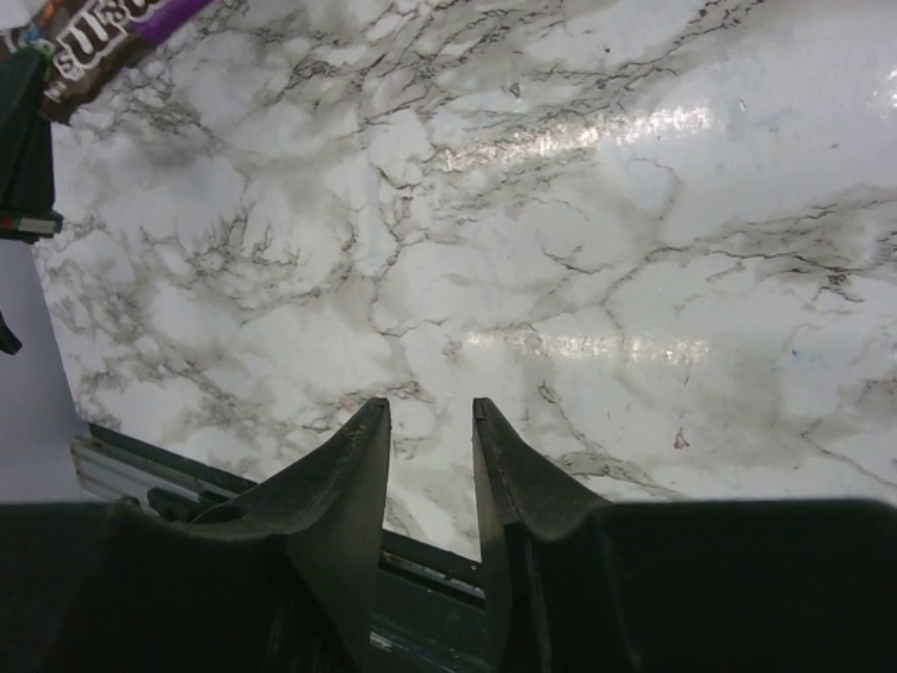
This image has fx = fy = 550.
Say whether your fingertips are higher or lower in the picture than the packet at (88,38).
lower
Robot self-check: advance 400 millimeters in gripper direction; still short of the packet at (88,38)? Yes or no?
no
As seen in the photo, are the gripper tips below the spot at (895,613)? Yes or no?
no
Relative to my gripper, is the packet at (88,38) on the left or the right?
left
